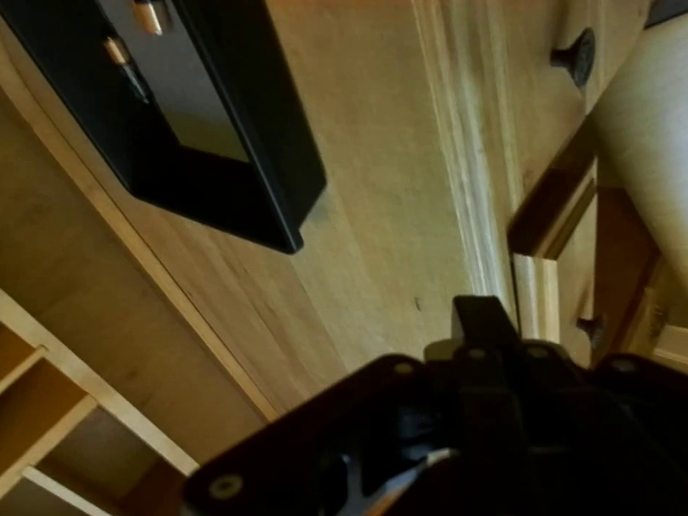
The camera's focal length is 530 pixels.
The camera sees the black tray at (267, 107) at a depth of 0.265 metres.
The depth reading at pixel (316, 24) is 0.240 metres.
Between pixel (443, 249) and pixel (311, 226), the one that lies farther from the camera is pixel (311, 226).
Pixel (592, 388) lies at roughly 0.102 metres from the camera.
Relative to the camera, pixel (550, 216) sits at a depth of 0.298 metres.
